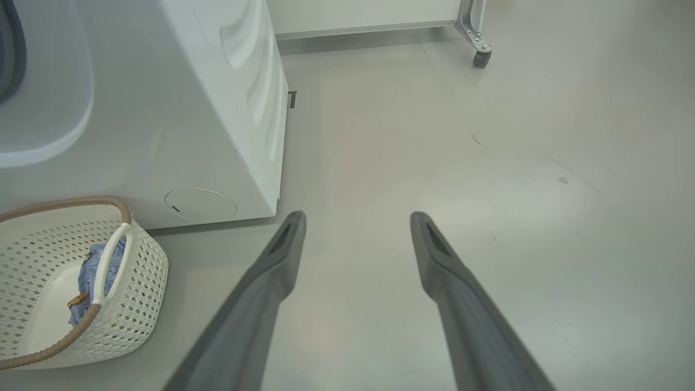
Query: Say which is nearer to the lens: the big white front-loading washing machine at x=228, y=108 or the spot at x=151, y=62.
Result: the spot at x=151, y=62
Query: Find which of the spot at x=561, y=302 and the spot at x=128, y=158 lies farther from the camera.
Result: the spot at x=561, y=302
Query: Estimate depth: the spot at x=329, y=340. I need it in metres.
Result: 0.415 metres
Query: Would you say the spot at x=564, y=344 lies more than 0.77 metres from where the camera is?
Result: no
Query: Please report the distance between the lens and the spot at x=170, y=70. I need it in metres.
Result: 0.267 metres
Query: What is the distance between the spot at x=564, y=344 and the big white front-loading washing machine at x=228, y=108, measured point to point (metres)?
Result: 0.592 metres
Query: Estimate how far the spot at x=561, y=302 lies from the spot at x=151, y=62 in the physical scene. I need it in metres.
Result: 0.642 metres
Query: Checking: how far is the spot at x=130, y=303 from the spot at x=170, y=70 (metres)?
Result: 0.317 metres
